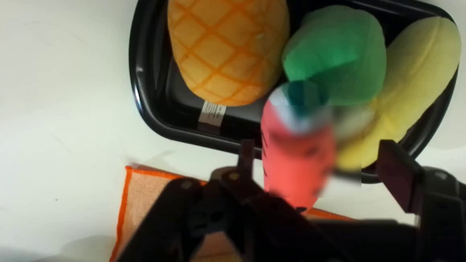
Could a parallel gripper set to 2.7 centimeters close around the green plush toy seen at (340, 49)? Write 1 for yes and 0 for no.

0

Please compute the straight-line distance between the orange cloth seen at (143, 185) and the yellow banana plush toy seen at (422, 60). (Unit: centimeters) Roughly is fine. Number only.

26

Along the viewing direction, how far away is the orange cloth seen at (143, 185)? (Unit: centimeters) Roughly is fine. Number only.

29

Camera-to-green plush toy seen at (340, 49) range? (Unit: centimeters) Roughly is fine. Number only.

18

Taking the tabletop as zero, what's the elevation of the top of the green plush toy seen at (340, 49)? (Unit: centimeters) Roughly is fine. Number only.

8

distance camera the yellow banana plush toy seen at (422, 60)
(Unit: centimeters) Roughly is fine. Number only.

20

